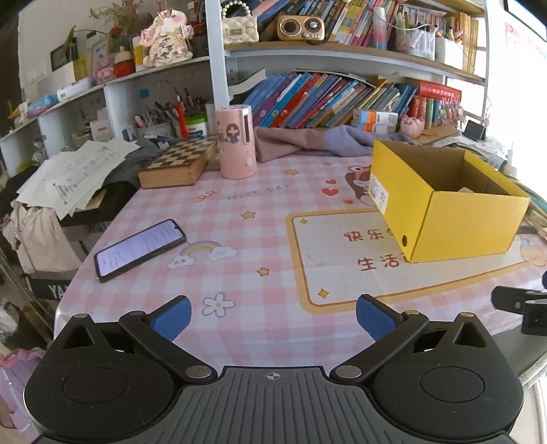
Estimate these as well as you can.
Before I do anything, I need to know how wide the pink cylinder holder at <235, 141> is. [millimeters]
~85 millimeters
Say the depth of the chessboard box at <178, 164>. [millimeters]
~560 millimeters
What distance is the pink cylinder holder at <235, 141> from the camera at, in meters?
~0.53 meters
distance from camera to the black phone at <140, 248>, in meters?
~0.38 meters
